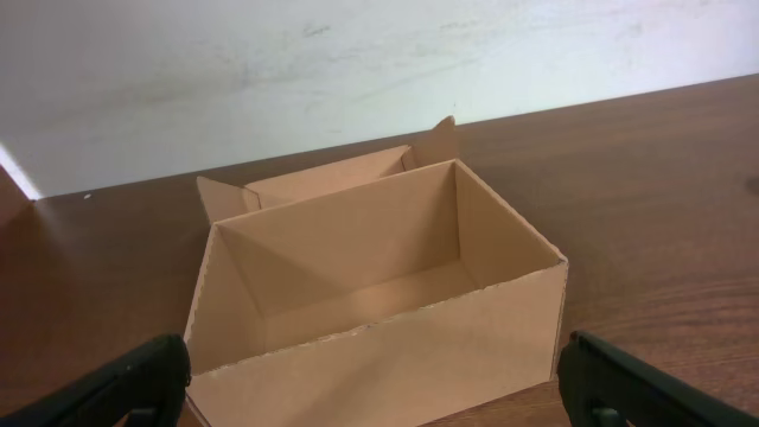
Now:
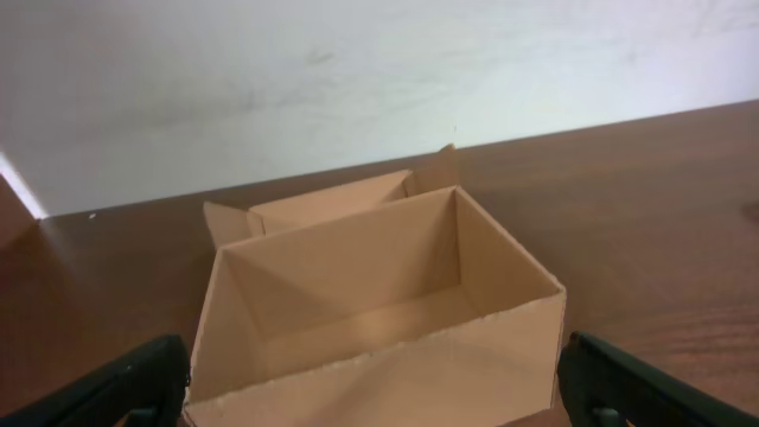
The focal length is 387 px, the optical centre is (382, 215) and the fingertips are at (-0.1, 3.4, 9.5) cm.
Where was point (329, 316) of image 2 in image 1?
[327, 291]
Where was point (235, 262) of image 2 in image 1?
[230, 238]
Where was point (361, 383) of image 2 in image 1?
[358, 356]
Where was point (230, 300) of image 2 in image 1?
[226, 275]
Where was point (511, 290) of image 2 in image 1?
[513, 262]
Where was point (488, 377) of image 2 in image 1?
[487, 349]
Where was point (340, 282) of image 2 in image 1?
[338, 258]
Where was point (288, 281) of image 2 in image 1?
[286, 257]
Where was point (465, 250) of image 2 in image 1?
[465, 224]
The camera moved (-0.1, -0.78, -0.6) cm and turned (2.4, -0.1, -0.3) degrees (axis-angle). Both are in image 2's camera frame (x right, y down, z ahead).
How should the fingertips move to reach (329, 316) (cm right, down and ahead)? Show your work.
Same point in image 1: (327, 291)
Lens distortion: small
Corrected for the turn = (327, 291) rotated by (-2.4, 0.1, 0.3) degrees = (327, 308)
Parallax in y = 308 - 316 = -8 px, too small to triangulate
Depth by eye ≈ 33.9 cm
Right of the camera = (x - centre x) * depth / focal length = (329 - 382) * 33.9 / 387 = -4.6 cm
Down from the camera = (y - centre y) * depth / focal length = (316 - 215) * 33.9 / 387 = 8.8 cm
Offset = (right, down, depth) - fingertips = (-4.6, 8.8, 33.9) - (-0.1, 3.4, 9.5) = (-4.5, 5.4, 24.4) cm
Between the fingers? no
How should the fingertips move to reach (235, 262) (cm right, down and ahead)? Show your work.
Same point in image 1: (230, 238)
Lens distortion: small
Corrected for the turn = (230, 238) rotated by (-2.4, 0.1, 0.3) degrees = (230, 253)
Parallax in y = 253 - 262 = -9 px, too small to triangulate
Depth by eye ≈ 29.9 cm
Right of the camera = (x - centre x) * depth / focal length = (235 - 382) * 29.9 / 387 = -11.4 cm
Down from the camera = (y - centre y) * depth / focal length = (262 - 215) * 29.9 / 387 = 3.6 cm
Offset = (right, down, depth) - fingertips = (-11.4, 3.6, 29.9) - (-0.1, 3.4, 9.5) = (-11.3, 0.2, 20.4) cm
Between the fingers? no
